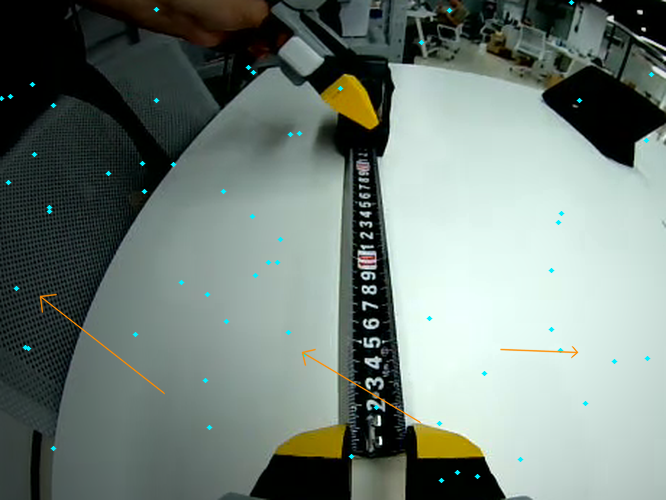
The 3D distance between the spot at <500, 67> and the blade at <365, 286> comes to 417.0 centimetres.
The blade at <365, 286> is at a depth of 15.1 centimetres.
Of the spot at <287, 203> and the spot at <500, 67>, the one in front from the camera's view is the spot at <287, 203>.
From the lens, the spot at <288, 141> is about 28.3 centimetres away.
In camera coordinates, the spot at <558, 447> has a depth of 9.5 centimetres.
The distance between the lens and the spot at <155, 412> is 12.0 centimetres.
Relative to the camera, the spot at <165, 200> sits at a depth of 23.2 centimetres.
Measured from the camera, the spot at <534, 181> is 23.7 centimetres away.
